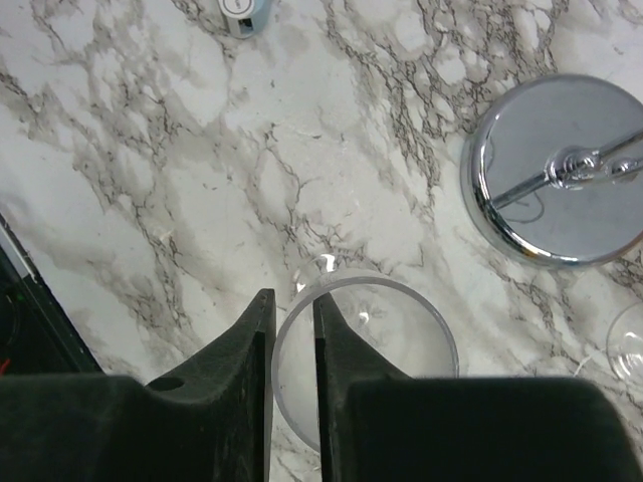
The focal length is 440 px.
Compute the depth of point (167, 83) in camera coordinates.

13.6 inches.

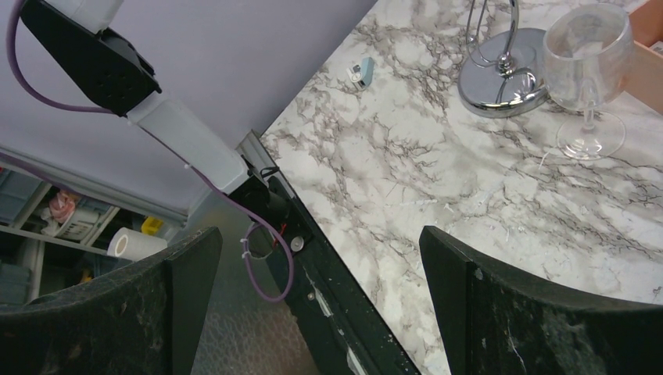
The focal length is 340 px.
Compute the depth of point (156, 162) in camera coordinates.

31.2 inches.

